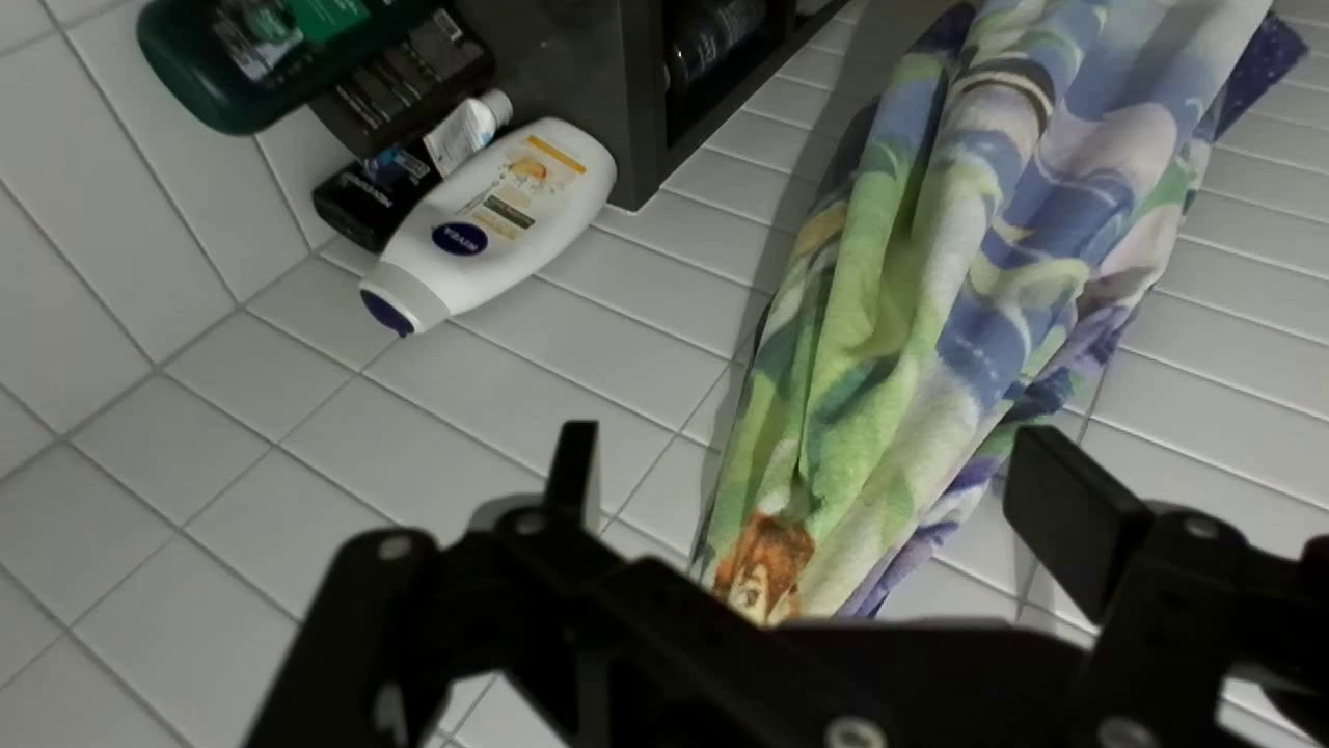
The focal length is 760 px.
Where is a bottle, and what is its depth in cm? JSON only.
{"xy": [495, 221], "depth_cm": 58.3}
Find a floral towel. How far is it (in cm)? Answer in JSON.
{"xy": [1008, 237], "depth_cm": 47.4}
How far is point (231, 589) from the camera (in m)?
0.460
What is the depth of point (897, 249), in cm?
43.2
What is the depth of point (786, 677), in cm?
7.6
